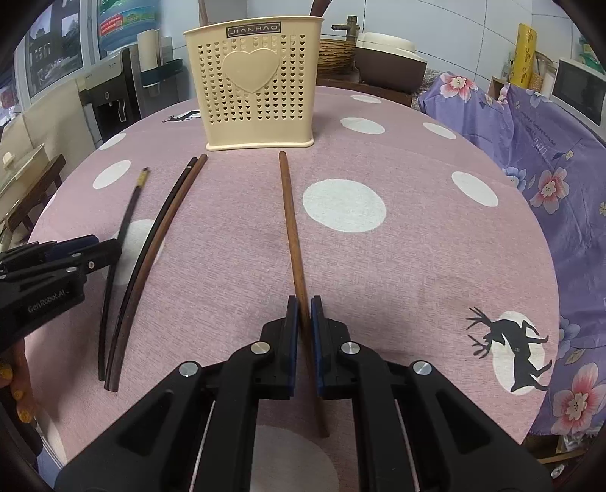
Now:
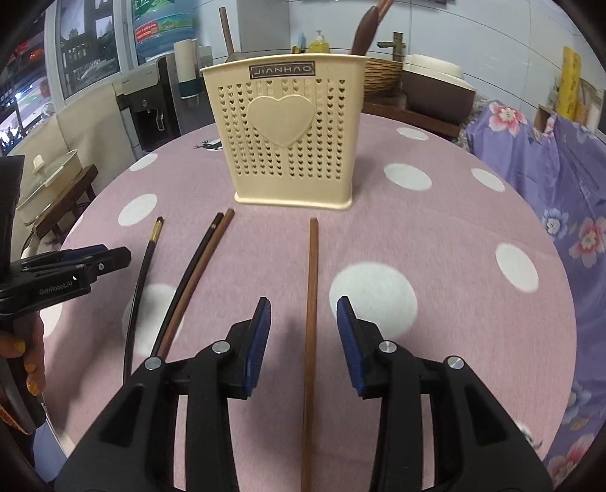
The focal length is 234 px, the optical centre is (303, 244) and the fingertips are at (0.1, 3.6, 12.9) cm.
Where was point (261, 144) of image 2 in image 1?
[233, 92]
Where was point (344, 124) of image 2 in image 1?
[304, 70]
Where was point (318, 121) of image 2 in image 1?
[282, 68]
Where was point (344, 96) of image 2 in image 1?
[304, 47]
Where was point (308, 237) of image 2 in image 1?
[278, 164]
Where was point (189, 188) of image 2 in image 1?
[161, 149]
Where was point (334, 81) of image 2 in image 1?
[296, 36]
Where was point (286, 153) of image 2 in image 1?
[255, 98]
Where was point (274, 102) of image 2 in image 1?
[245, 55]
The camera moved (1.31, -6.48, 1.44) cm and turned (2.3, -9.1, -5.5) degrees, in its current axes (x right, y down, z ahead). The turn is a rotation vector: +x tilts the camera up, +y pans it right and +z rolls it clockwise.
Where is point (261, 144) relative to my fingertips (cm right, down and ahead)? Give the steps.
In image 1: (233, 92)
Lens distortion: too large to triangulate
Estimated depth ≈ 20.2 cm
Right of the camera ≈ -3.9 cm
Down from the camera ≈ -9.4 cm
Offset = (right, down, depth) - fingertips = (-3.9, -9.4, 20.2) - (0.1, 3.6, 12.9) = (-4.0, -13.0, 7.3) cm
Would the fingertips close on that exact spot? no
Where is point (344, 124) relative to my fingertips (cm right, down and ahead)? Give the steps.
In image 1: (304, 70)
Lens distortion: too large to triangulate
Estimated depth ≈ 17.3 cm
Right of the camera ≈ 3.4 cm
Down from the camera ≈ -9.9 cm
Offset = (right, down, depth) - fingertips = (3.4, -9.9, 17.3) - (0.1, 3.6, 12.9) = (3.3, -13.5, 4.4) cm
Would the fingertips close on that exact spot? no
